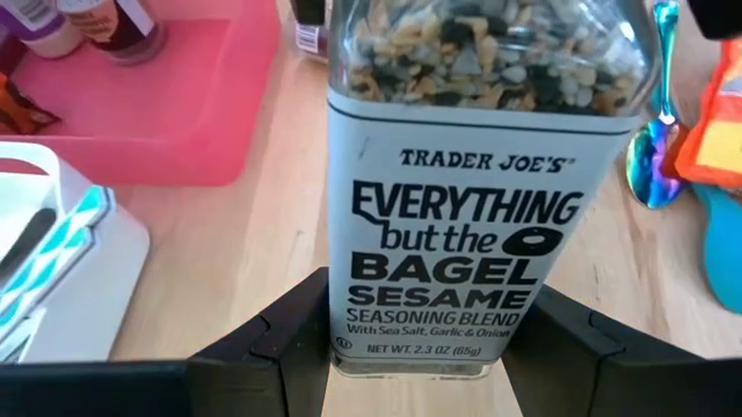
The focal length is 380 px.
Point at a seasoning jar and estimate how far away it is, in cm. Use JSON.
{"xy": [481, 174], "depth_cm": 5.3}
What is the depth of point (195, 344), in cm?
22.0
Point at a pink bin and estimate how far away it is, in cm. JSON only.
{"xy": [174, 116], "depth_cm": 29.3}
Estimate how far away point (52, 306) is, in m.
0.179
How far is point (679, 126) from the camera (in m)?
0.223
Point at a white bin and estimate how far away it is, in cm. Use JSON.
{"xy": [64, 261], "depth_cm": 16.4}
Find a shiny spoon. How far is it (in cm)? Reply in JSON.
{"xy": [653, 146], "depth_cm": 22.2}
